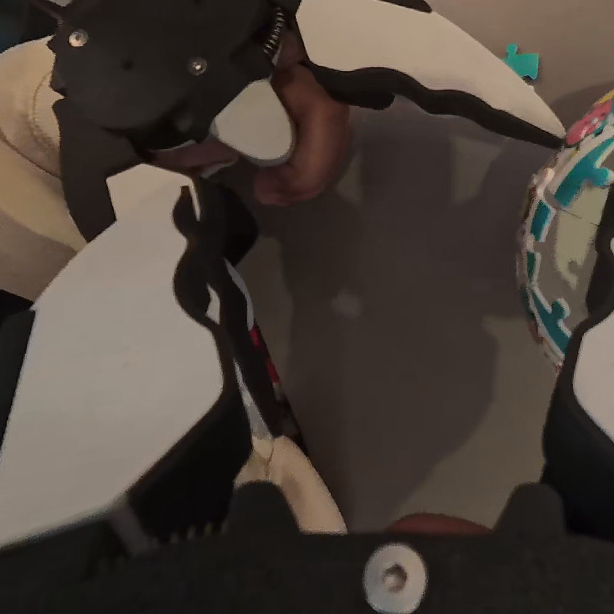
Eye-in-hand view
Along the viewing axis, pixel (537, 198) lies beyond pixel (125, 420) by 0.07m.
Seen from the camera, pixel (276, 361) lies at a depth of 0.35m.
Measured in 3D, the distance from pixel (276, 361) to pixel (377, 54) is 0.24m.
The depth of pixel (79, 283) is 0.10m.
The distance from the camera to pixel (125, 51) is 0.17m.
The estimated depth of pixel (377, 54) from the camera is 0.15m.
